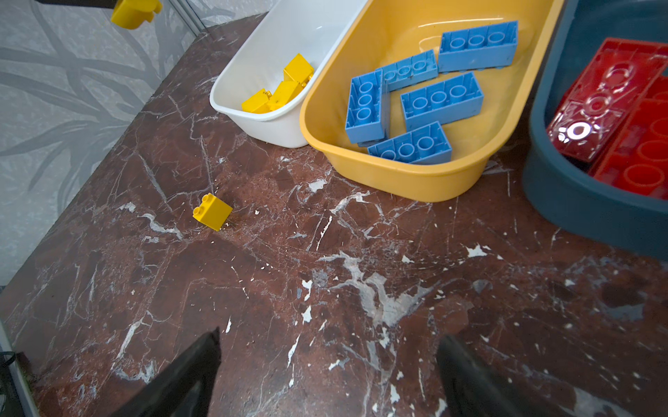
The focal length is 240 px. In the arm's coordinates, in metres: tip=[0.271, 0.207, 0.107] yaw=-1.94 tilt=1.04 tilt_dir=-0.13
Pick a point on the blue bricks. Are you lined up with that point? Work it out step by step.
Blue bricks: at (441, 99)
Going straight down, the gripper lands at: (373, 349)
Error right in the image ≈ 0.090 m
Error up in the image ≈ 0.188 m
Image right, in the arm's axes = (cos(yaw), sin(yaw)) = (cos(-1.94), sin(-1.94)) = (-0.361, -0.933)
Image up, in the arm's axes = (-sin(yaw), cos(yaw)) = (0.933, -0.361)
Move = error right × image right + error up × image up = 0.090 × (-0.361, -0.933) + 0.188 × (0.933, -0.361) = (0.143, -0.152) m
Goal = tip + move = (0.271, 0.207) + (0.143, -0.152) = (0.414, 0.055) m
Length of the move = √(0.143² + (-0.152)²) = 0.209 m
Lined up (within 0.02 m)? 0.209 ≥ 0.02, so no
